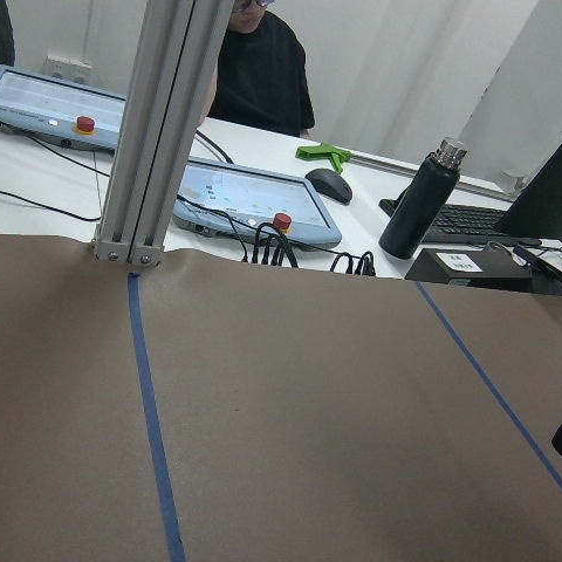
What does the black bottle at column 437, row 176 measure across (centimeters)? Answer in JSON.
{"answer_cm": 6.6}
